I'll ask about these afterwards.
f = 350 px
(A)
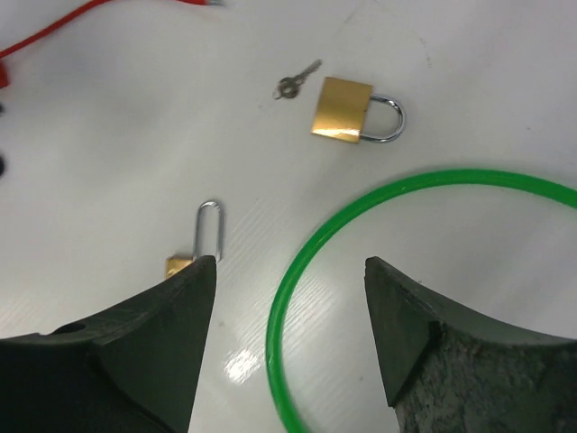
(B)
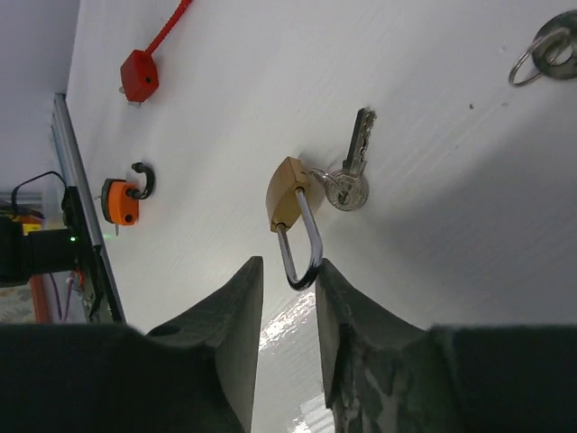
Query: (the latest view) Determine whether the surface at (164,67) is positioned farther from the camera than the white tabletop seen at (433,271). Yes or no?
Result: yes
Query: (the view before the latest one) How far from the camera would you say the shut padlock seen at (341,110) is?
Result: About 28.1 centimeters.
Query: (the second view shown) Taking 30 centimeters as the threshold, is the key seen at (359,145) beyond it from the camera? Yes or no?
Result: no
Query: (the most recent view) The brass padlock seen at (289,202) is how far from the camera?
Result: I'd say 16.3 centimeters.
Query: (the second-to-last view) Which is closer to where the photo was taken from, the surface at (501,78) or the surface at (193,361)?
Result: It's the surface at (193,361).
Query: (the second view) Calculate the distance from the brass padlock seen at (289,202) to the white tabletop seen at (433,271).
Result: Roughly 6.8 centimeters in a straight line.
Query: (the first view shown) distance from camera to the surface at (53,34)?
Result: Around 34.4 centimeters.
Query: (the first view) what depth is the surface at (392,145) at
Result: Its depth is about 28.8 centimeters.
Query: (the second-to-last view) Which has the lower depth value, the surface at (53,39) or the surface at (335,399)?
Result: The nearer one is the surface at (335,399).
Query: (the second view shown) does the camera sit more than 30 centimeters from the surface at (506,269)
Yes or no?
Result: no
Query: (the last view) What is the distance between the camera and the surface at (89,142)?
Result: Somewhere near 47.9 centimeters.
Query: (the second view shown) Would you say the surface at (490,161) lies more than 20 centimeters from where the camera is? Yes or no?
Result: no
